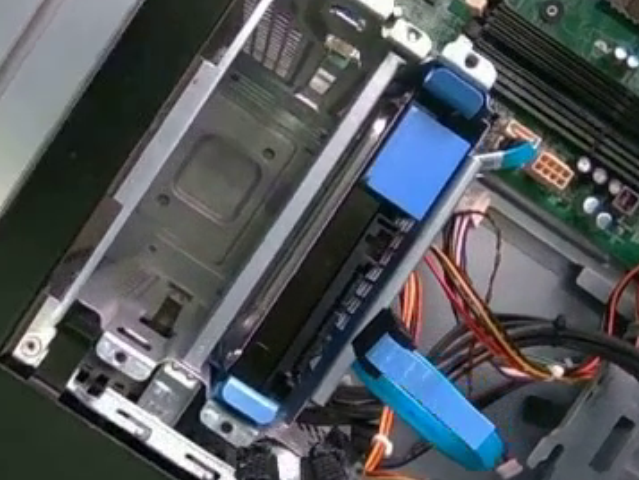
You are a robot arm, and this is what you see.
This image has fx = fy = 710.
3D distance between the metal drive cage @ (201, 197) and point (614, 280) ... 215 mm.
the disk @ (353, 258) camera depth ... 212 mm.
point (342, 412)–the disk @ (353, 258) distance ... 113 mm.
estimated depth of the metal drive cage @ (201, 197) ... 358 mm.
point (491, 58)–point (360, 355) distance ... 223 mm.
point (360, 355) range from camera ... 178 mm.
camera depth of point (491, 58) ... 354 mm.
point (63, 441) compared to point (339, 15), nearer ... Point (63, 441).
